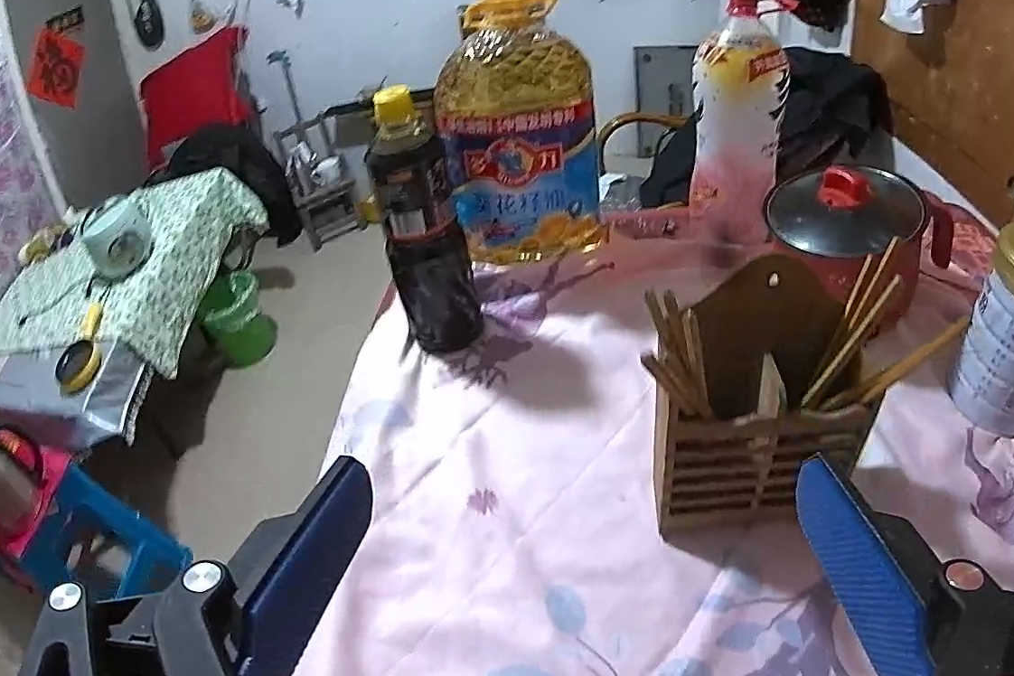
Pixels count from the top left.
* **the slatted wooden utensil holder seen at (766, 326) distance to camera:** 0.356 m.
* **the dark sauce bottle breadth:** 0.066 m.
* **point-to-point distance the slatted wooden utensil holder seen at (766, 326)–the dark sauce bottle seen at (405, 159):** 0.320 m.
* **measured depth of the dark sauce bottle:** 0.445 m.
